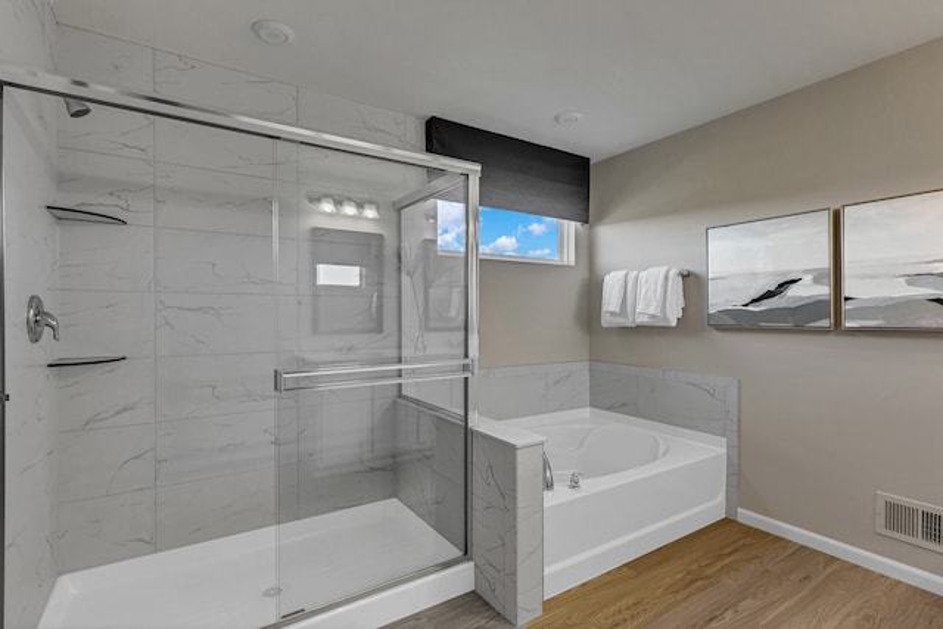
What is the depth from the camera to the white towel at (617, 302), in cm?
317.0
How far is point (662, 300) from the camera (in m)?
2.924
